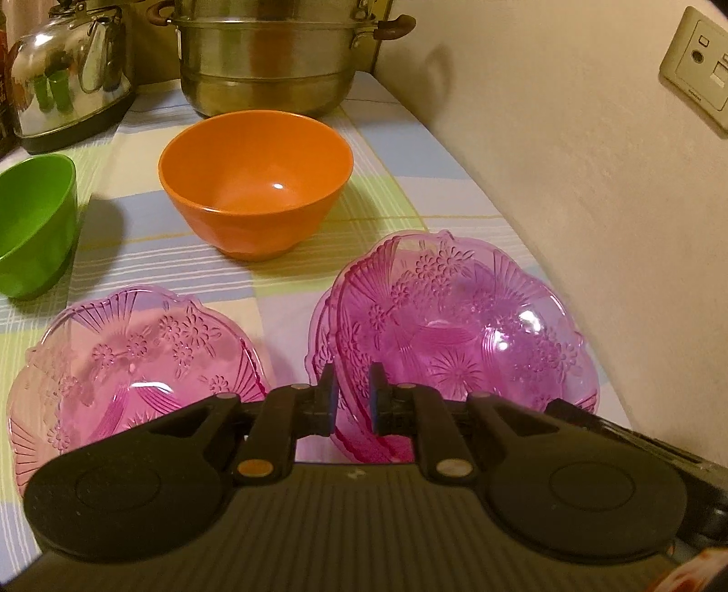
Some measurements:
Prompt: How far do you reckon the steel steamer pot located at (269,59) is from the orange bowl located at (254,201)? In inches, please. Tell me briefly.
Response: About 7.3 in apart.

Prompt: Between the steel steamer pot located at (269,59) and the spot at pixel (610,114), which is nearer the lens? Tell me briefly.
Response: The closer one is the spot at pixel (610,114).

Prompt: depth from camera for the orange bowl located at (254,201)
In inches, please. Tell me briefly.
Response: Looks like 11.7 in.

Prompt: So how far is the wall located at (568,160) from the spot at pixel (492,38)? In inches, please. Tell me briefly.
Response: My estimate is 7.8 in.

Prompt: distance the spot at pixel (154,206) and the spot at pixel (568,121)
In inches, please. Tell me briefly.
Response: They're about 17.0 in apart.

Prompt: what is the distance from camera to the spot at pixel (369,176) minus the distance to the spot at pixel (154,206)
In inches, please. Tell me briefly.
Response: It's 3.4 in farther away.

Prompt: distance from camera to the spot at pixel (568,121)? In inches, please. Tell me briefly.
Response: Around 10.7 in.

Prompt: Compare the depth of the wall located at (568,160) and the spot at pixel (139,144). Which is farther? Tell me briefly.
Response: The spot at pixel (139,144), by depth.

